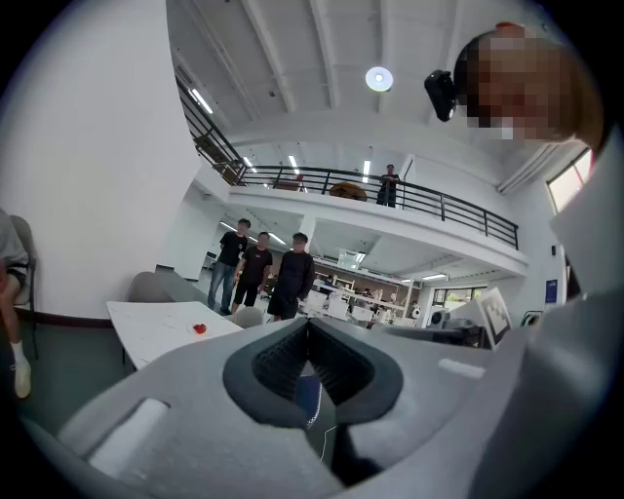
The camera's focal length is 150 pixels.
Input: Under 7 meters from the camera, the spot at column 257, row 114?
Output: yes
Input: What depth would a depth sensor at the camera report for the spot at column 207, row 155?
Output: 3.06 meters
Input: Can you tell how far the spot at column 423, row 177 is from the camera?
Output: 3.03 meters
Input: Which is further off, the spot at column 388, row 230 or the spot at column 412, row 139?
Output: the spot at column 412, row 139
Input: Work out how far the spot at column 308, row 197 is from the camera's viewpoint.
Output: 2.88 meters
Input: In this image, is the spot at column 417, row 221 over 4 meters away from the camera?
Output: no
